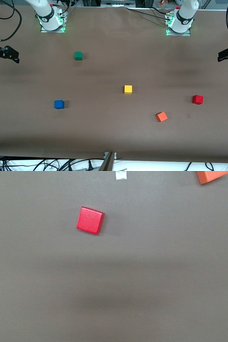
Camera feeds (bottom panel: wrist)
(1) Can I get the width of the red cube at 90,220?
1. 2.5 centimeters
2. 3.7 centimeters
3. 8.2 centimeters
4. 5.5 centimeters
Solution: 4
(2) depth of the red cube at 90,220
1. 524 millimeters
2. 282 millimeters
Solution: 1
